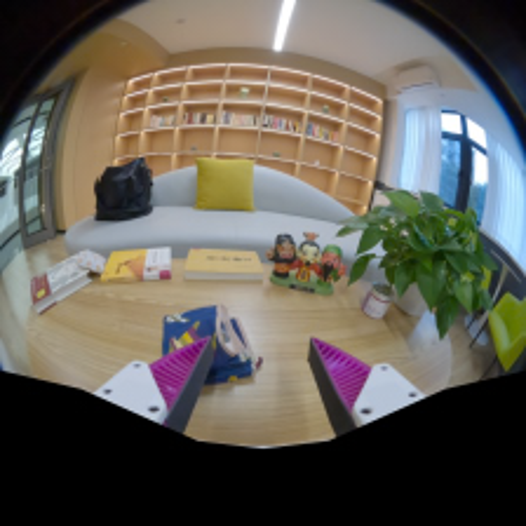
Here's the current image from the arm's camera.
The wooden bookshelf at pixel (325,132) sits 241.6 cm from the camera.
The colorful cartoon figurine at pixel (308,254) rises 13.1 cm from the table.
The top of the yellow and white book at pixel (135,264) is 2.2 cm above the table.
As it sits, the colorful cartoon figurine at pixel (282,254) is 11.8 cm tall.
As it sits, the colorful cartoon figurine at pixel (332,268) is 11.2 cm tall.
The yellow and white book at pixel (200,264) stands 2.8 cm high.
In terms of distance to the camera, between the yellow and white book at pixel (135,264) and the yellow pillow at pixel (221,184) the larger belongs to the yellow pillow.
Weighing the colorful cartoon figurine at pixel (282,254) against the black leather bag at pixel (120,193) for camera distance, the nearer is the colorful cartoon figurine.
